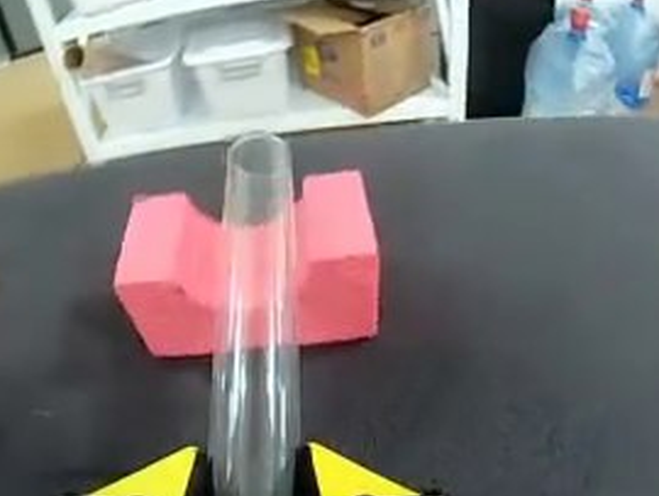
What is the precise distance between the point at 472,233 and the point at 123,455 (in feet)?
0.514

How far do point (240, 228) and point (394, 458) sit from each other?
0.080m

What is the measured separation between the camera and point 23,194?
0.259 metres

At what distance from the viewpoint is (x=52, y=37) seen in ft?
3.989

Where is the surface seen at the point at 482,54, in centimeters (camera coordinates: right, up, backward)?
(49.8, 61.4, -152.4)

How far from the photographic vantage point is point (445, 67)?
1499mm

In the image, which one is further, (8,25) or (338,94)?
(8,25)

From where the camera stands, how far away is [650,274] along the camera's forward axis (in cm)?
18.5

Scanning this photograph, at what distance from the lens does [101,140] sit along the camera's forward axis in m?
1.508

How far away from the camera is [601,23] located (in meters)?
1.461

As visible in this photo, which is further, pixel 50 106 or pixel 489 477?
pixel 50 106

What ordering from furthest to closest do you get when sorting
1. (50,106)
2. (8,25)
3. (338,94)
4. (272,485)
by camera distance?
(8,25), (50,106), (338,94), (272,485)

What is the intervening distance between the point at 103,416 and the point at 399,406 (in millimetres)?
98

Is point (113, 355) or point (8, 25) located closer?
point (113, 355)

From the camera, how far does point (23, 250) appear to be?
22.2cm

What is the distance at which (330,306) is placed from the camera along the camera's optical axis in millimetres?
162

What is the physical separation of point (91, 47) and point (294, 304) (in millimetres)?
1433

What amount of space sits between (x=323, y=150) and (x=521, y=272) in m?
0.119

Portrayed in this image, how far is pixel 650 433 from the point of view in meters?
0.137

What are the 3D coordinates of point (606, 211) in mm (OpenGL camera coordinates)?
(129, 18, -214)

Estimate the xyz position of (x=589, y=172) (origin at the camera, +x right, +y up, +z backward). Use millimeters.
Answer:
(132, 39, -237)

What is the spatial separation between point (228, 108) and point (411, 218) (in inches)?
52.42

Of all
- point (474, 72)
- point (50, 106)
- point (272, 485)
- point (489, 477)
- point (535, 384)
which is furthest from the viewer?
point (50, 106)
